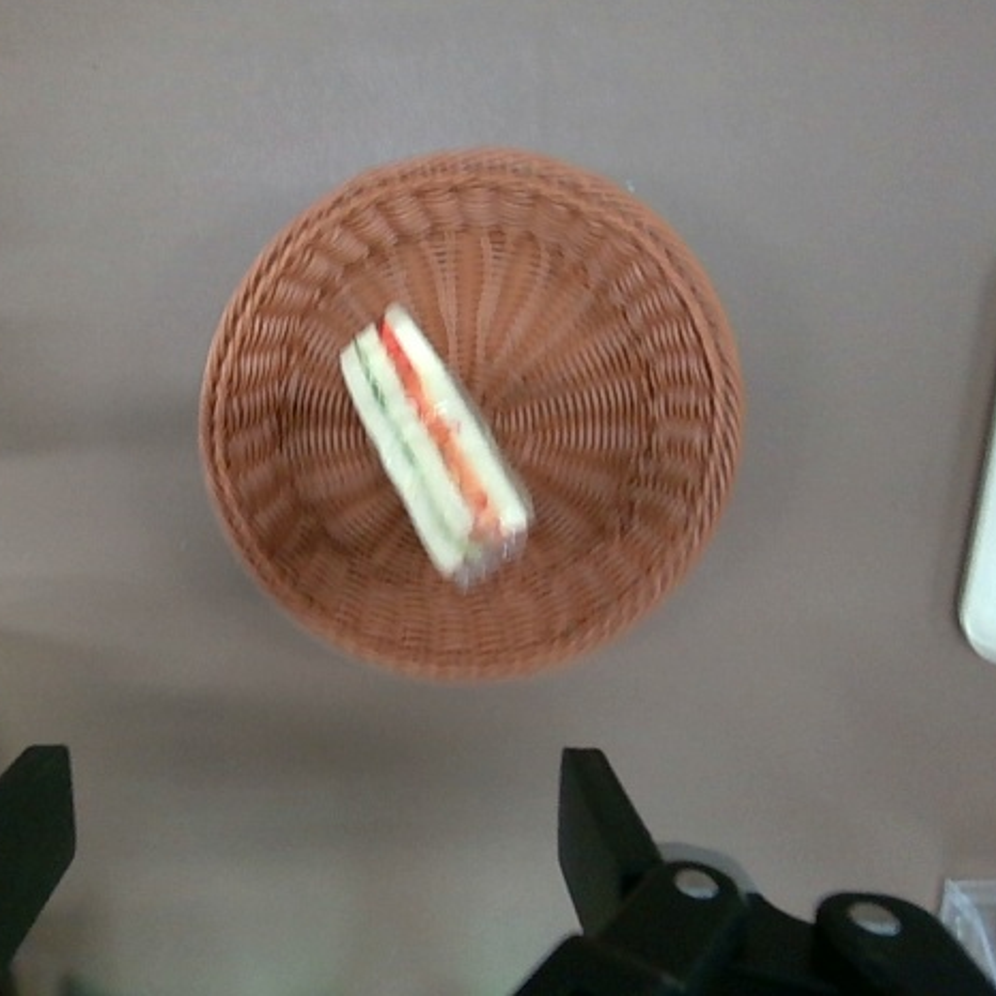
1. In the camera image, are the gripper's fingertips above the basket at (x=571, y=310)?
No
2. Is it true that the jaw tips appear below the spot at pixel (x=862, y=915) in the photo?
No
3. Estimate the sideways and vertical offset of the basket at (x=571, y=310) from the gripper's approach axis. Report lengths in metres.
0.120 m right, then 0.104 m up
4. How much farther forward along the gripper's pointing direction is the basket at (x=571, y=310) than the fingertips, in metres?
Approximately 0.327 m
